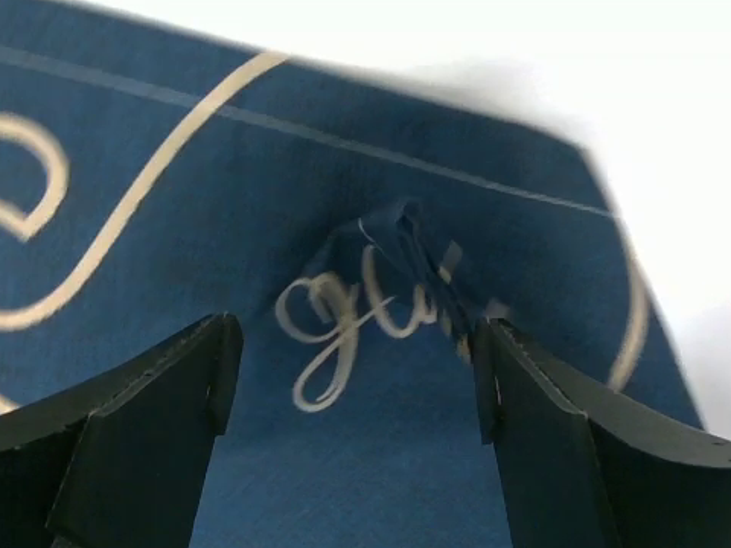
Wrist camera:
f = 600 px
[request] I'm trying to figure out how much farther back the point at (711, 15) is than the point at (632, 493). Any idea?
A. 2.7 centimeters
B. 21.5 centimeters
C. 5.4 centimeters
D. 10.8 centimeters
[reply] D.
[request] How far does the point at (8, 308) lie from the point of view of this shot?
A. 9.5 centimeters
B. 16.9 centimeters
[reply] B.
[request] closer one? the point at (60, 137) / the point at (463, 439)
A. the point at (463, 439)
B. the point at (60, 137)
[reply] B.
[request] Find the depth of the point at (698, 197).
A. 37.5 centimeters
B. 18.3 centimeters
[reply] B.
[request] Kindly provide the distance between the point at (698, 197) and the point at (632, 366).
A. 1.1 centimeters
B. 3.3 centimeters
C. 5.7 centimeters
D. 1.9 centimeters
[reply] C.
